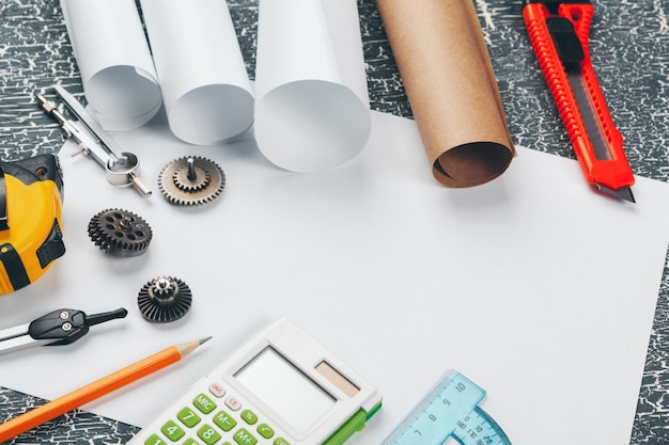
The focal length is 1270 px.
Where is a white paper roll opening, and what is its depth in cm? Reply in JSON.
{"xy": [311, 125], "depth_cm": 67.4}
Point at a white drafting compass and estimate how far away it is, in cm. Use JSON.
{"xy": [96, 142], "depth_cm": 66.6}
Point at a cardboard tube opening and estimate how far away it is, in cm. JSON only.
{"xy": [471, 163], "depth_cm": 67.4}
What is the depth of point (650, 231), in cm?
67.0
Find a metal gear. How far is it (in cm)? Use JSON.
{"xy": [191, 180], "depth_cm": 65.7}
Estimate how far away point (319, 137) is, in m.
0.68
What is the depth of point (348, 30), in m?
0.70
